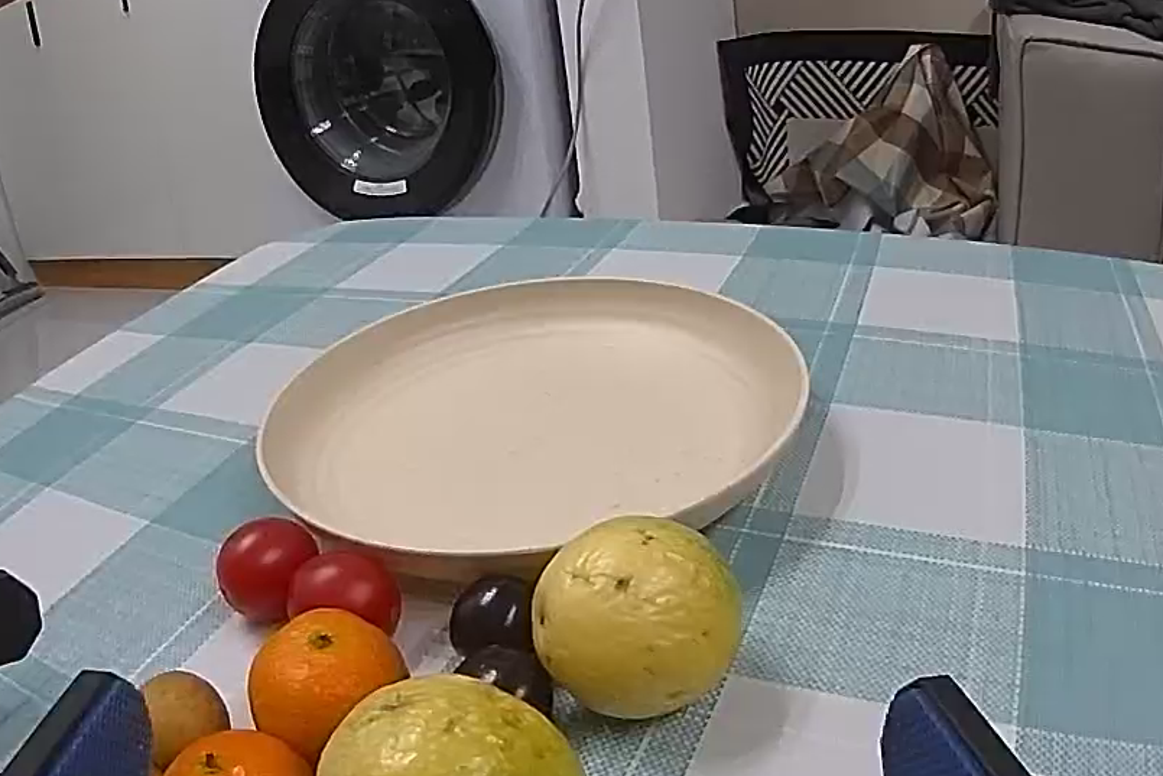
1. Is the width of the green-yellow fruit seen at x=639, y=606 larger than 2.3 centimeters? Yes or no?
Yes.
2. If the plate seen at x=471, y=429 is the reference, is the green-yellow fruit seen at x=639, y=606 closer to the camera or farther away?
closer
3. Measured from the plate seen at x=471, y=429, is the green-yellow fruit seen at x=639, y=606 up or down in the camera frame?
down
